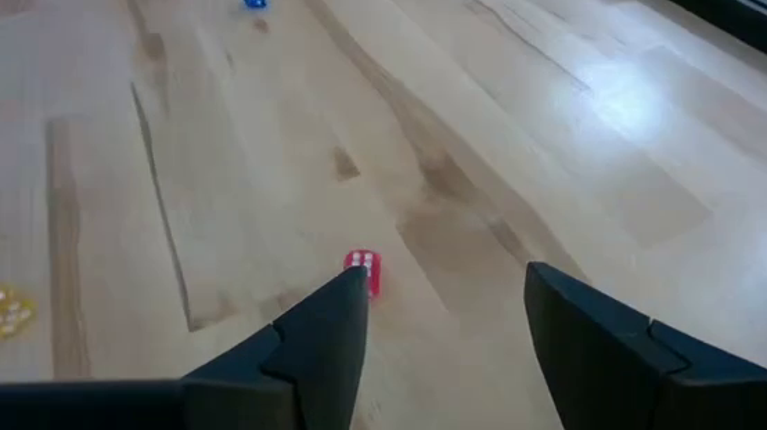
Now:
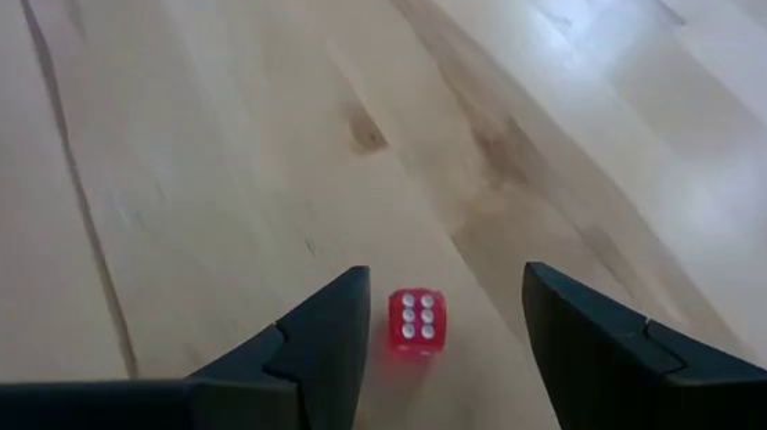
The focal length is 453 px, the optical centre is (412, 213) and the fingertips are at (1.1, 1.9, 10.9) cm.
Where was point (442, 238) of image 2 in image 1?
[391, 229]
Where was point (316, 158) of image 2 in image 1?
[310, 182]
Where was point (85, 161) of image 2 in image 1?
[166, 190]
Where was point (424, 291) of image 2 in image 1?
[367, 251]
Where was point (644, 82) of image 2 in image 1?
[556, 134]
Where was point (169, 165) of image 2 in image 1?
[217, 189]
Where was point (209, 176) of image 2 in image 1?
[242, 194]
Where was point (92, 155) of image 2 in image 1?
[170, 186]
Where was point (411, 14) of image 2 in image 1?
[386, 93]
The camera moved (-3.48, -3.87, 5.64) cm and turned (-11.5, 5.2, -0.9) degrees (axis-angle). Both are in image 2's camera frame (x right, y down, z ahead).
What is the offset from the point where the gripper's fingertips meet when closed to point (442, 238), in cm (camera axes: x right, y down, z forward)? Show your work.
Same point in image 1: (391, 229)
Lens distortion: small
With the camera's turn undone = (391, 229) rotated by (11.5, -5.2, 0.9) degrees = (349, 136)
Shift in y = 136 − 238 = -102 px
Pixels from centre = 136 − 213 = -77 px
Depth = (focal length × move down − pixels from centre × move ahead) ÷ shift = (453 × (-3.87) − (-77) × 5.64) ÷ (-102) = (-1753.11 − (-434.28)) ÷ (-102) = -1318.83 ÷ (-102) = 12.9 cm
Right of the camera = (x − centre x) × depth ÷ focal length = (442 − 412) × 12.9 ÷ 453 = 0.9 cm
Down from the camera = (y − centre y) × depth ÷ focal length = (238 − 213) × 12.9 ÷ 453 = 0.7 cm
From the fingertips = (right, down, depth) − fingertips = (0.9, 0.7, 12.9) − (1.1, 1.9, 10.9) = (-0.2, -1.2, 2.0) cm
Would the fingertips close on that exact spot? no
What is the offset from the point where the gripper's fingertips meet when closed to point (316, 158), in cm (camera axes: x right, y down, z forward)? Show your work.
Same point in image 1: (310, 182)
Lens distortion: small
With the camera's turn undone = (310, 182) rotated by (11.5, -5.2, 0.9) degrees = (262, 84)
Shift in y = 84 − 158 = -74 px
Pixels from centre = 84 − 213 = -129 px
Depth = (focal length × move down − pixels from centre × move ahead) ÷ shift = (453 × (-3.87) − (-129) × 5.64) ÷ (-74) = (-1753.11 − (-727.56)) ÷ (-74) = -1025.55 ÷ (-74) = 13.9 cm
Right of the camera = (x − centre x) × depth ÷ focal length = (316 − 412) × 13.9 ÷ 453 = -2.9 cm
Down from the camera = (y − centre y) × depth ÷ focal length = (158 − 213) × 13.9 ÷ 453 = -1.7 cm
From the fingertips = (right, down, depth) − fingertips = (-2.9, -1.7, 13.9) − (1.1, 1.9, 10.9) = (-4.0, -3.6, 3.0) cm
Would the fingertips close on that exact spot? no
